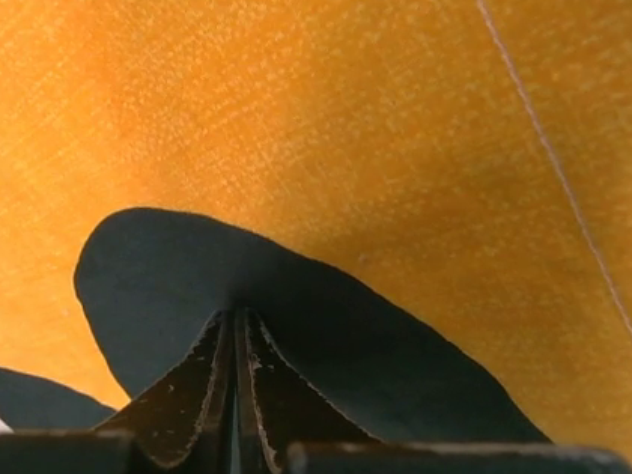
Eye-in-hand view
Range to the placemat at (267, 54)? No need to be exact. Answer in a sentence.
The z-distance from the camera to the placemat at (267, 54) is 10 cm.
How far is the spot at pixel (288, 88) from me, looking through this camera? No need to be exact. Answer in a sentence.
The spot at pixel (288, 88) appears at a camera distance of 10 cm.
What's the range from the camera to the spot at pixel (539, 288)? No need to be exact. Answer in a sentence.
The distance between the lens and the spot at pixel (539, 288) is 10 cm.
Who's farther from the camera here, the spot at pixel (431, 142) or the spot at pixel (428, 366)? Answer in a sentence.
Of the spot at pixel (431, 142) and the spot at pixel (428, 366), the one with the larger depth is the spot at pixel (428, 366).
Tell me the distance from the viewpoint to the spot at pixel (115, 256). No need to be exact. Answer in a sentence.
Along the camera's viewing axis, the spot at pixel (115, 256) is 15 cm out.
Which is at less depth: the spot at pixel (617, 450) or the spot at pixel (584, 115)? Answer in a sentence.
Of the spot at pixel (617, 450) and the spot at pixel (584, 115), the shallower in depth is the spot at pixel (584, 115).
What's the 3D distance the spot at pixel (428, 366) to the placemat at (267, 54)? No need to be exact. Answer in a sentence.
In the real scene, the spot at pixel (428, 366) and the placemat at (267, 54) are separated by 7 cm, point to point.
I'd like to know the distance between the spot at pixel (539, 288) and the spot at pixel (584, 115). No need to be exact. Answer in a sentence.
The spot at pixel (584, 115) lies at a distance from the spot at pixel (539, 288) of about 3 cm.
